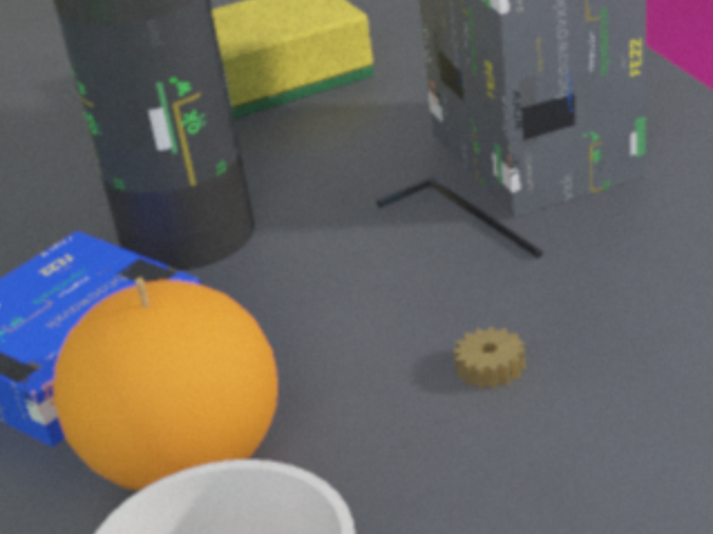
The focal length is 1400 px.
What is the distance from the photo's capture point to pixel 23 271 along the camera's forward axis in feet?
1.916

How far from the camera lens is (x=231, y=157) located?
610mm

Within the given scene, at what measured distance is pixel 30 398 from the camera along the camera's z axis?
1.705 ft

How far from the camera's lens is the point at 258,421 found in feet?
1.570

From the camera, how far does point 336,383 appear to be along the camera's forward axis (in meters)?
0.541

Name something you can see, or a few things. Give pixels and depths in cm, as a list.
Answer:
- gear [490,358]: 52.6 cm
- hex key [466,206]: 63.1 cm

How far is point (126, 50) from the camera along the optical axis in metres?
0.562

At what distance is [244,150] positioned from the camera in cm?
70.3
